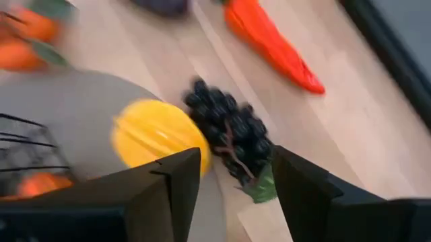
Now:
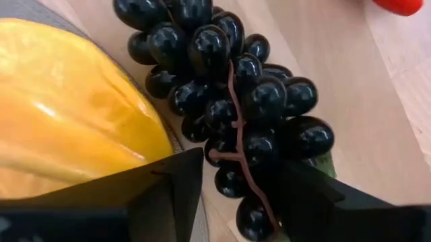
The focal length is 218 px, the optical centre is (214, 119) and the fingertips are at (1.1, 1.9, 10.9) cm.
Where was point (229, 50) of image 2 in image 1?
[229, 112]
